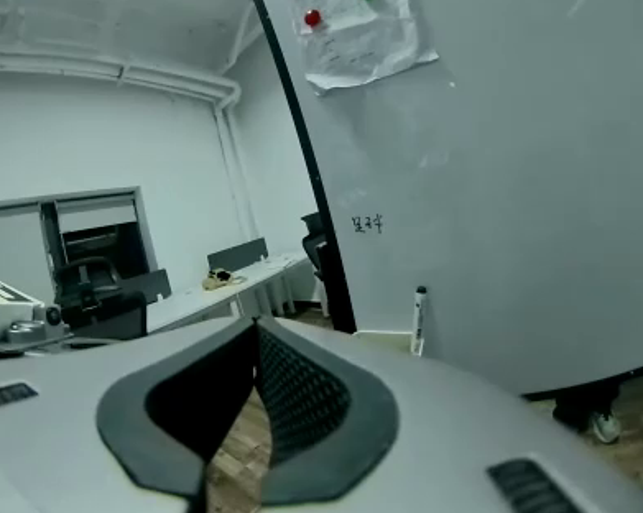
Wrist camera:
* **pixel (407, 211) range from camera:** 14.7 inches
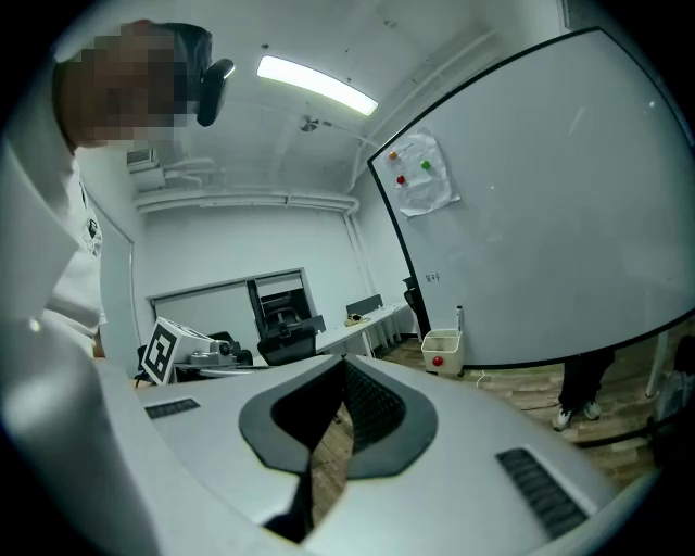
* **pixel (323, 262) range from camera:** 111.1 inches
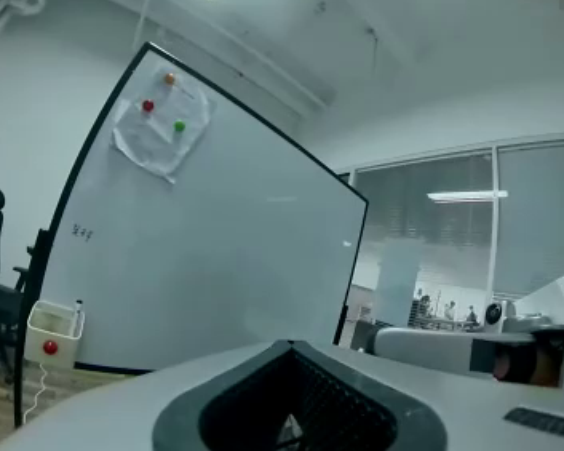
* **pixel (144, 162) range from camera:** 23.0 inches
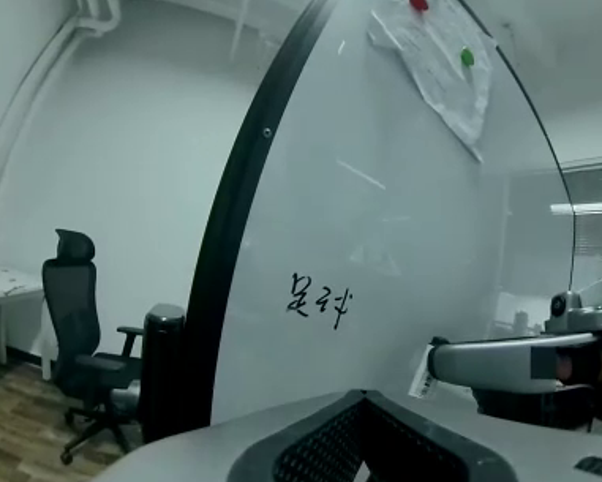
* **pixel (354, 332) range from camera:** 6.5 inches
